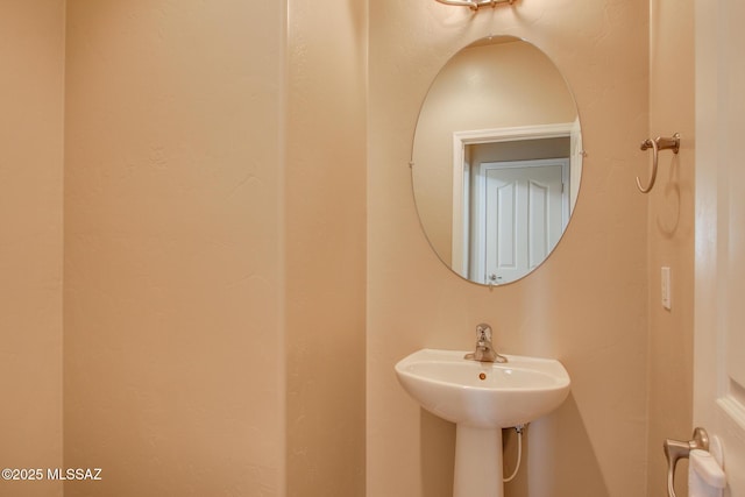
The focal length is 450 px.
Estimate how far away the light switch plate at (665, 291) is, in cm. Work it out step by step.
Edges: (665, 266), (666, 309)
Physical size ≈ 11.9 cm
Size in the image = sqrt((666 - 665)^2 + (309 - 266)^2) = 43 px
Distance = focal length * physical size / size in the image = 450 * 11.9 / 43 = 124.5 cm
